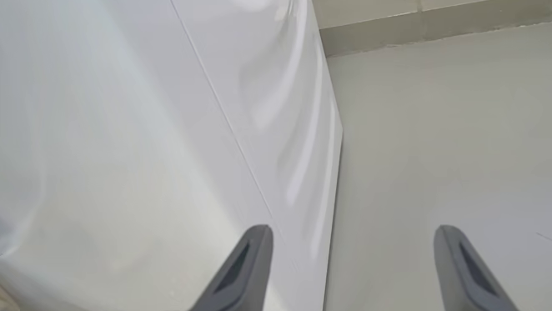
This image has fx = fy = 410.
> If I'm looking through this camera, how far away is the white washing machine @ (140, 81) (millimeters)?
222
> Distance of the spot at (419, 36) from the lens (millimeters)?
871
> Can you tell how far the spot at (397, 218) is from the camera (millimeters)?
538
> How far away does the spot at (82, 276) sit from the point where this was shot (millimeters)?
365
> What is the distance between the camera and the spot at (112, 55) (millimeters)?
215
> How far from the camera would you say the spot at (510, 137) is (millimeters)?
581
